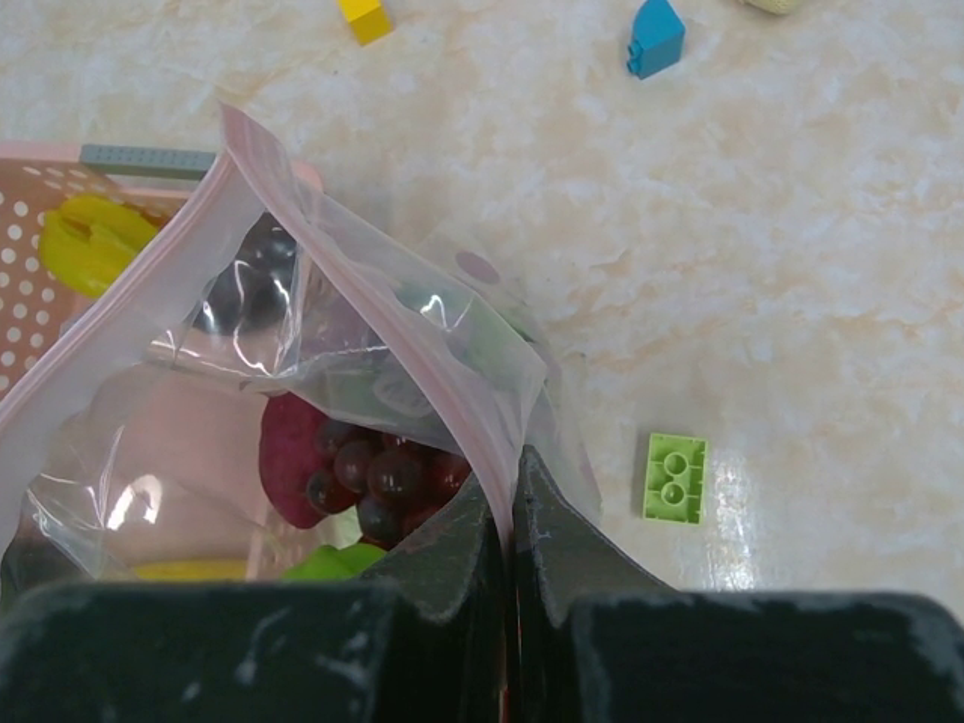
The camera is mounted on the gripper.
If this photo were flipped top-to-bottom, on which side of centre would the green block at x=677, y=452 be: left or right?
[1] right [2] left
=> [1] right
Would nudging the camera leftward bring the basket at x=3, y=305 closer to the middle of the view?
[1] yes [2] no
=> [1] yes
